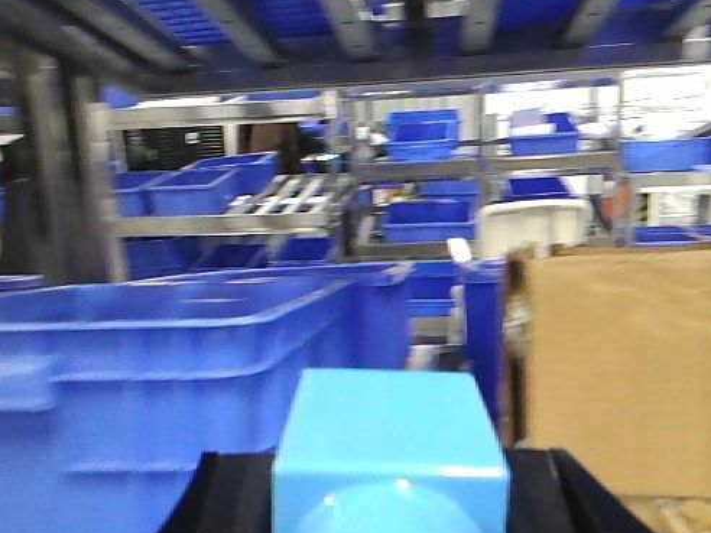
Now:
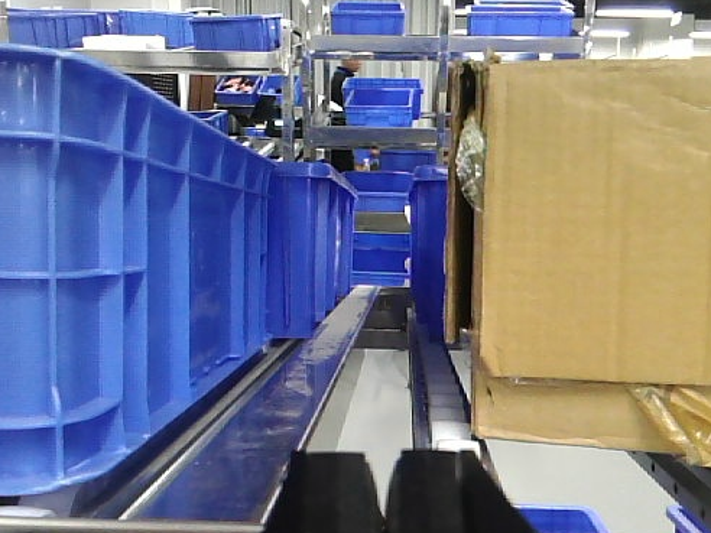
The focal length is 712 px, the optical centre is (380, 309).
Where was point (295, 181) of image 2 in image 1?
[368, 288]
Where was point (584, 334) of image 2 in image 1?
[611, 458]
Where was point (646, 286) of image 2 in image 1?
[657, 423]
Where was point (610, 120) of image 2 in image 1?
[623, 300]
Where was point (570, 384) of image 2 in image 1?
hidden
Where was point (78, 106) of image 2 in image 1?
[255, 344]
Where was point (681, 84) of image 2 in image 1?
[675, 274]
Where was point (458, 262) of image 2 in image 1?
[512, 396]
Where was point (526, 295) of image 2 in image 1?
[565, 429]
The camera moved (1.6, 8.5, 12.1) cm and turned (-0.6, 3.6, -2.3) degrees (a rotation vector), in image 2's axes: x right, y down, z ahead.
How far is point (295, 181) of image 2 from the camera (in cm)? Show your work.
Match in image 1: (368, 288)
Lens distortion: small
With the camera's turn undone = (368, 288) rotated by (0.6, -3.6, 2.3) degrees = (324, 279)
Disparity in y = 279 - 181 = 98 px
Pixels from centre = 279 - 309 = -30 px
Depth = (focal length * move down - pixels from centre * move ahead) / disparity = (712 * 8.5 - (-30) * 12.1) / 98 = (6052 - (-363)) / 98 = 6415 / 98 = 65.5 cm
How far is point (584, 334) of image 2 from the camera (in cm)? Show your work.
Match in image 1: (611, 458)
Lens distortion: small
With the camera's turn undone = (611, 458) rotated by (0.6, -3.6, 2.3) degrees = (556, 456)
Disparity in y = 456 - 334 = 122 px
Pixels from centre = 456 - 309 = 147 px
Depth = (focal length * move down - pixels from centre * move ahead) / disparity = (712 * 8.5 - 147 * 12.1) / 122 = (6052 - 1778.7) / 122 = 4273.3 / 122 = 35.0 cm
